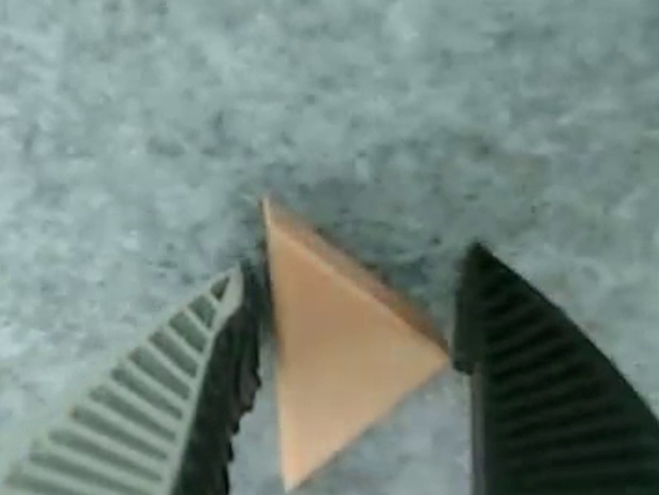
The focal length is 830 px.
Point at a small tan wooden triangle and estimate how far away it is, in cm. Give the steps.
Position in the image: (335, 353)
Edges: (277, 343), (435, 332)
Span in pixels = sqrt((435 - 277)^2 + (343 - 332)^2) = 158 px
Physical span: about 2.3 cm
Distance = focal length * physical span / span in pixels = 830 * 2.3 / 158 = 12.1 cm
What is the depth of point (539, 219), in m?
0.123
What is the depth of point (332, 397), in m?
0.120
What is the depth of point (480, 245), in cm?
12.3
